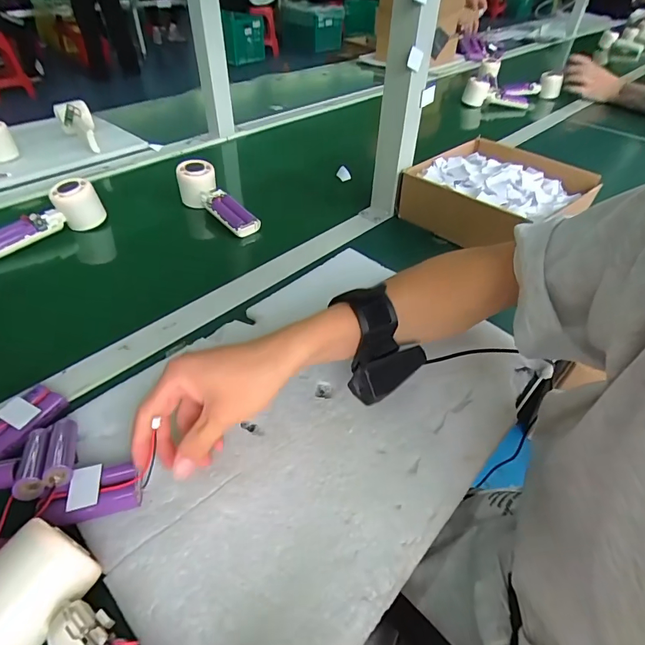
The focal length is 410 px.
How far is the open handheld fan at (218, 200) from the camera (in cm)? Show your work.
Edges: (179, 163), (243, 238)
Actual size ≈ 15.1 cm
Size in the image = √((243 - 179)² + (238 - 163)²) = 99 px
Distance from the camera = focal length · actual size / size in the image = 410 · 15.1 / 99 = 62.5 cm
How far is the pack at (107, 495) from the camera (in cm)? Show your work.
Edges: (40, 508), (140, 483)
Actual size ≈ 7.4 cm
Size in the image = √((140 - 40)² + (508 - 483)²) = 103 px
Distance from the camera = focal length · actual size / size in the image = 410 · 7.4 / 103 = 29.5 cm
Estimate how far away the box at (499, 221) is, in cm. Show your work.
Edges: (414, 165), (575, 213)
Actual size ≈ 25.3 cm
Size in the image = √((575 - 414)² + (213 - 165)²) = 168 px
Distance from the camera = focal length · actual size / size in the image = 410 · 25.3 / 168 = 61.7 cm
